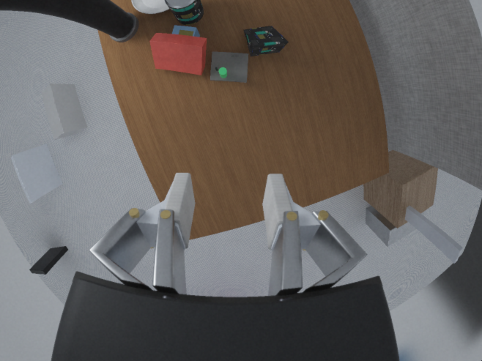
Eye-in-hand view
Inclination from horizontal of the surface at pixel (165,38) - 36°
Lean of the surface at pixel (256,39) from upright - 41°
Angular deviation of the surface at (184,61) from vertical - 37°
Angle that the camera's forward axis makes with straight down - 21°
